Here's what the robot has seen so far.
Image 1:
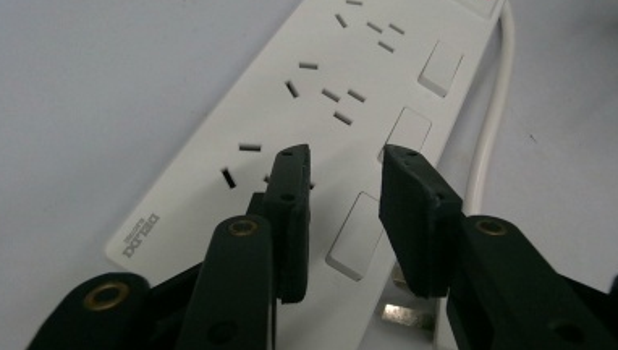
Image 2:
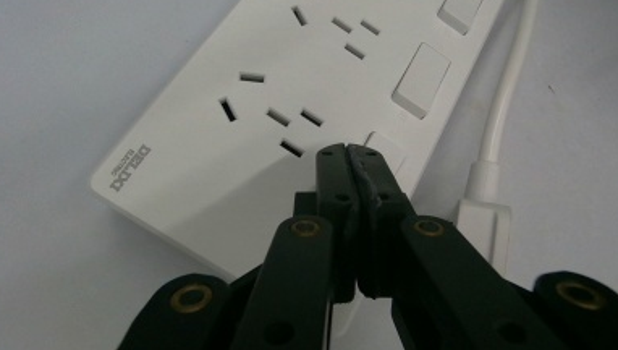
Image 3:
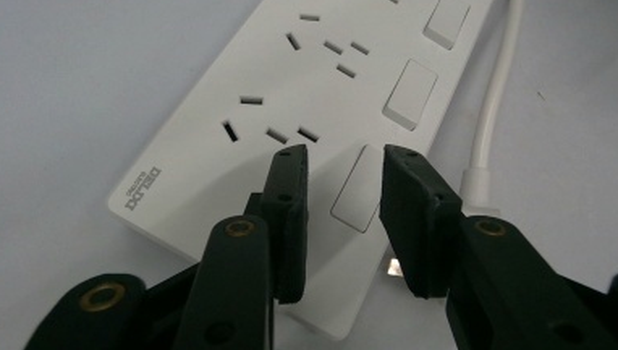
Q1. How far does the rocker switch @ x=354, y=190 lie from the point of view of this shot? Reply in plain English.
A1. Its depth is about 121mm.

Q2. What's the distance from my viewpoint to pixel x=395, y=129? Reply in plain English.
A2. About 132mm from the camera.

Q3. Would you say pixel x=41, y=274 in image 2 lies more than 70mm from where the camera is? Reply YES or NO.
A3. YES.

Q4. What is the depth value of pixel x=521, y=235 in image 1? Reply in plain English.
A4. 69mm or so.

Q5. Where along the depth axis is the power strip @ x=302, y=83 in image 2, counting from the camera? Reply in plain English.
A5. 117mm.

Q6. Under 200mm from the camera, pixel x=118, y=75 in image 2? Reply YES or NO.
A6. YES.

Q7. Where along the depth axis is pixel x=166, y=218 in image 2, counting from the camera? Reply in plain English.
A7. It's about 101mm away.

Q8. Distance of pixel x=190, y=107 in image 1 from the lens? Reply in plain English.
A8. 156mm or so.

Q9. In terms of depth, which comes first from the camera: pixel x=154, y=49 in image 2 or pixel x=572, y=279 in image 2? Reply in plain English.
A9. Pixel x=572, y=279 in image 2 sits closer.

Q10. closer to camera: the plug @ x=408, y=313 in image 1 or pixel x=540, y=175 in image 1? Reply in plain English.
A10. Closer: the plug @ x=408, y=313 in image 1

